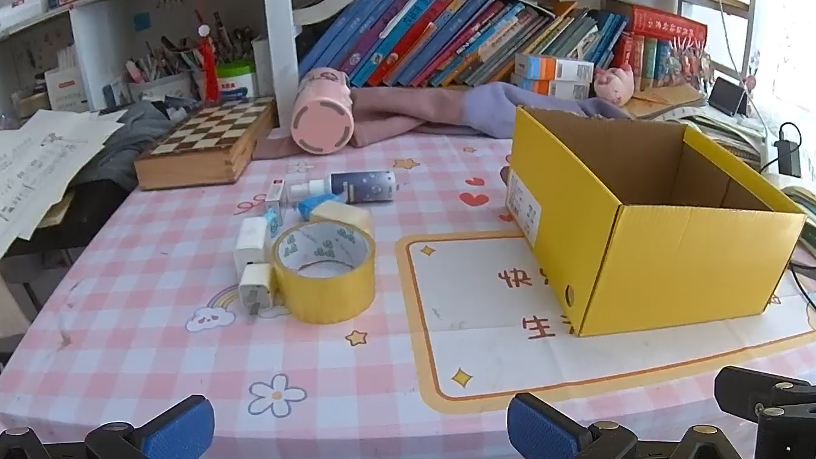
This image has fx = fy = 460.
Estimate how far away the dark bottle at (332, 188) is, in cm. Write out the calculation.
Real size ≈ 12.1 cm
Opposite edges: (289, 191), (397, 185)
Apparent size = √((397 − 289)² + (191 − 185)²) = 108 px
Distance from the camera = focal length × real size / apparent size = 460 × 12.1 / 108 = 51.5 cm
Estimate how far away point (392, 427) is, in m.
0.281
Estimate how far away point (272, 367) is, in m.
0.324
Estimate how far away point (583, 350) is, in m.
0.320
